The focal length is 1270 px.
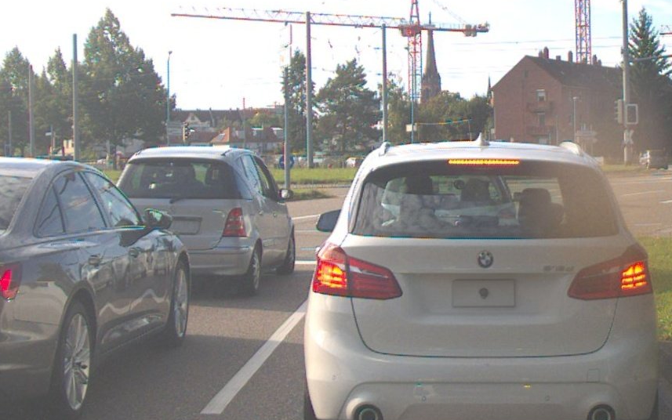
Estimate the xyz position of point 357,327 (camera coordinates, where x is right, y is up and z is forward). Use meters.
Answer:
(0.10, -0.52, 5.92)

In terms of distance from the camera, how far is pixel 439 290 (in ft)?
19.2

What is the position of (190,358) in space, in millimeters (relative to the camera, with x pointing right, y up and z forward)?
(-1084, -1065, 9768)

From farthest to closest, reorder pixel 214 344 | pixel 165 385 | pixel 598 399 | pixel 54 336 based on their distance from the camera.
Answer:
1. pixel 214 344
2. pixel 165 385
3. pixel 54 336
4. pixel 598 399

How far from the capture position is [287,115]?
38.7 meters

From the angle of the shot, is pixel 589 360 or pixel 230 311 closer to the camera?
pixel 589 360

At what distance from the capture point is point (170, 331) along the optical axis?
32.9ft

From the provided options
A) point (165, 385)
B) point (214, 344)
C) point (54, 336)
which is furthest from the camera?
point (214, 344)

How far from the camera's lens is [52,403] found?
23.4ft

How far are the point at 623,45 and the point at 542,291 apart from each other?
195 ft

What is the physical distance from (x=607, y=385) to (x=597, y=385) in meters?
0.04

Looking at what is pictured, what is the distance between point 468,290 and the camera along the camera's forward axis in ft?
19.4

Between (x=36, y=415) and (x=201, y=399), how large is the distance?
4.96 ft

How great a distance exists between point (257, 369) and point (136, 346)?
940 millimetres

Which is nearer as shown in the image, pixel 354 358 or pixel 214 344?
pixel 354 358

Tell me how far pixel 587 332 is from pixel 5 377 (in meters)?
2.95

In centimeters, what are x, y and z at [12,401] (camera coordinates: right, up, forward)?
(-158, -89, 646)

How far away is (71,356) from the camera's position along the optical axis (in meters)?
7.19

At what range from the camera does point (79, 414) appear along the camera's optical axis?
7219mm

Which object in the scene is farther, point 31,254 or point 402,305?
point 31,254

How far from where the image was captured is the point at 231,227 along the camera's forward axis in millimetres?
13483

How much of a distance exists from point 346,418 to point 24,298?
190 cm

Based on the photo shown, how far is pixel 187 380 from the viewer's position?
28.9 ft
